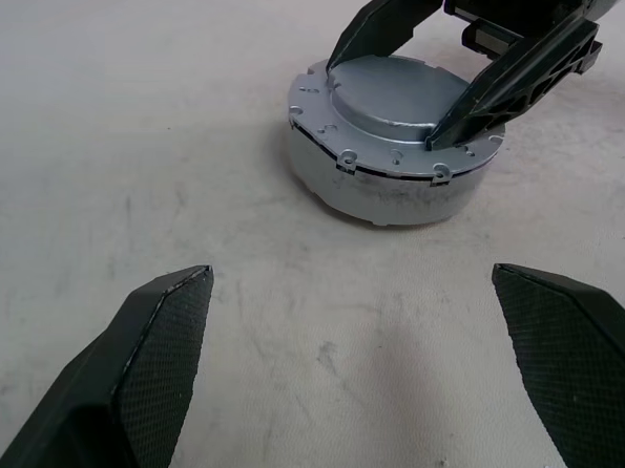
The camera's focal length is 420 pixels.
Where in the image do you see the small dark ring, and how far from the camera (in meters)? The camera can't see the small dark ring from here.
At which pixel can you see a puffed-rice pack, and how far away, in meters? There isn't a puffed-rice pack in this view.
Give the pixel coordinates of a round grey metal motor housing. column 375, row 192
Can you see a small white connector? Nope.
